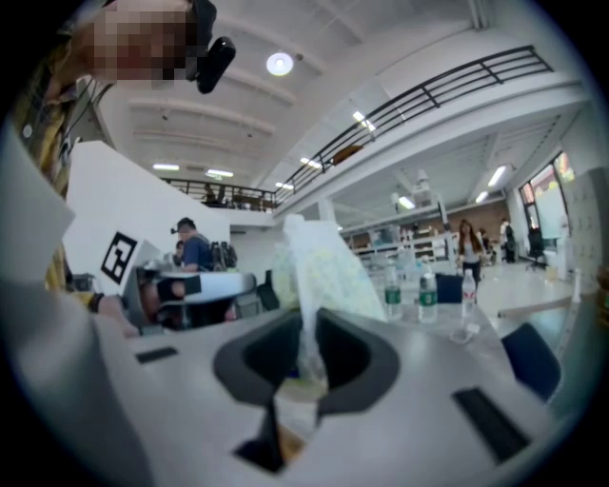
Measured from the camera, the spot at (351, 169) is 92.0 inches away.
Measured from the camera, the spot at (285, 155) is 176.7 inches away.
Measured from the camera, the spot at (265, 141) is 205.2 inches away.
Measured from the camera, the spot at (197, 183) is 133.4 inches away.
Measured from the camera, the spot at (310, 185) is 121.8 inches away.
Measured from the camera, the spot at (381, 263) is 85.2 inches away.
